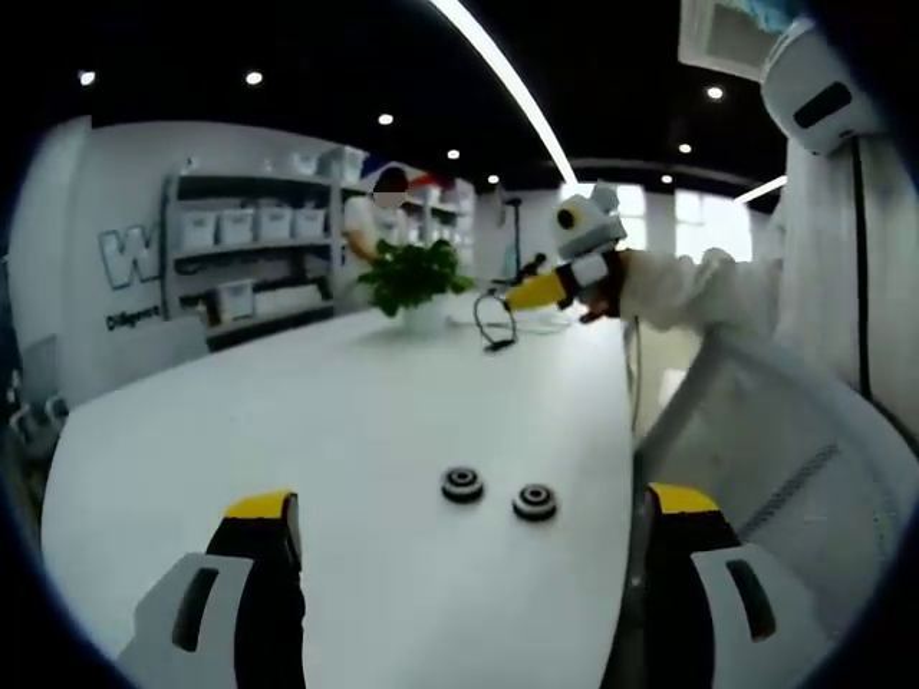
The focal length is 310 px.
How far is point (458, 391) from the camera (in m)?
0.538
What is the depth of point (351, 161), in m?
2.335
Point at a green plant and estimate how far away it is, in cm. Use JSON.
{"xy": [409, 273], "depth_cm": 84.9}
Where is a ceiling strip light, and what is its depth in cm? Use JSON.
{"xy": [534, 111], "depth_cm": 224.6}
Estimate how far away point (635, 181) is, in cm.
407.7
